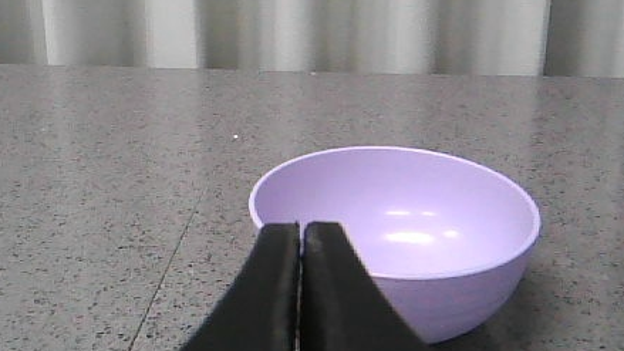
Input: Distance the end effector must still advance to come level with the bowl? (Unit: cm) Roughly is fine. Leave out the unit.
Output: 22
Input: Say whether the arm needs to shift left or right to align with the bowl.
Output: right
